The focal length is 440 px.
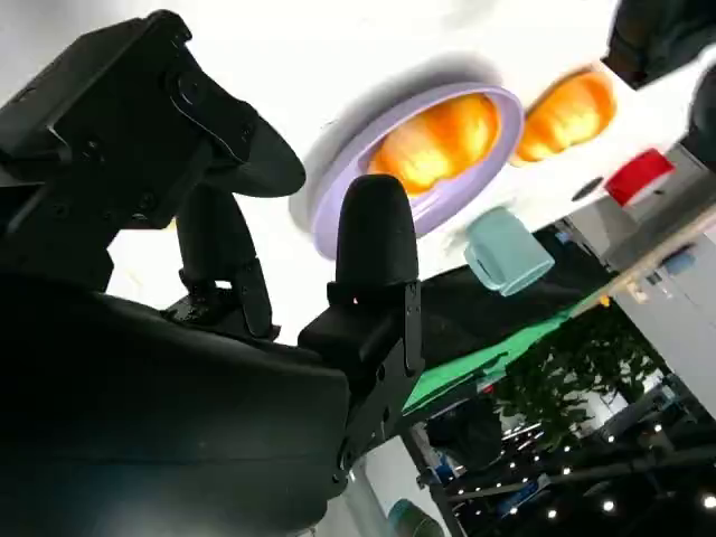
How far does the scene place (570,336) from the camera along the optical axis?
430.0cm

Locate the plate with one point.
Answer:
(337, 207)

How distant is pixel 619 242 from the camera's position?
212.3 centimetres

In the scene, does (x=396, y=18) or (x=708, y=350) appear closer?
(x=396, y=18)

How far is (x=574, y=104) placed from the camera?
0.367 m

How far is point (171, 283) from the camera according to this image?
0.337 meters

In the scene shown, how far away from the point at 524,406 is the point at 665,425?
163.5cm

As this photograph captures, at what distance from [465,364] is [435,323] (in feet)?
0.483

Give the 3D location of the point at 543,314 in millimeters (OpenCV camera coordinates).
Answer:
(457, 104, 1082)

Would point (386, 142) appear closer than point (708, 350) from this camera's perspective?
Yes

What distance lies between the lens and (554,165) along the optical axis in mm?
532

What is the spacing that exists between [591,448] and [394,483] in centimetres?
413.0

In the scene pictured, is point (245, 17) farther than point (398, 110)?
No

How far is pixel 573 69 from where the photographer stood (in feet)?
1.213

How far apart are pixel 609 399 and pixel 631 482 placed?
1.113 meters

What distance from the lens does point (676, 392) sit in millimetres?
4440

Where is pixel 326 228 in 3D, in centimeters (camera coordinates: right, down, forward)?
(-2.6, -3.5, 35.3)

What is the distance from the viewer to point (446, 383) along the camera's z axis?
3.695 ft
